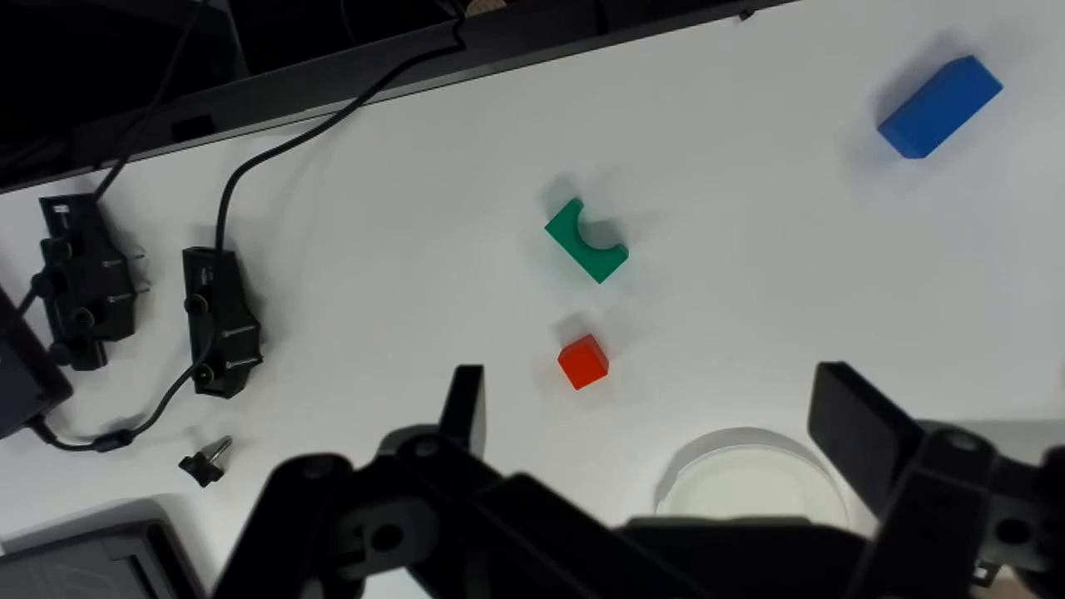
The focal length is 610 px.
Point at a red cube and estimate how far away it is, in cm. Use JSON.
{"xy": [583, 363], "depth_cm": 47.4}
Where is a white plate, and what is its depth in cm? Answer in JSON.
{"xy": [753, 487], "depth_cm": 49.9}
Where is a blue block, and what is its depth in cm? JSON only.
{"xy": [940, 107], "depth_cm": 38.8}
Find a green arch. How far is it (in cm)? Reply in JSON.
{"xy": [579, 249], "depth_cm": 45.4}
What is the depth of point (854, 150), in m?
0.424
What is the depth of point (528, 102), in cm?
45.5
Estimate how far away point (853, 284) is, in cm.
44.6
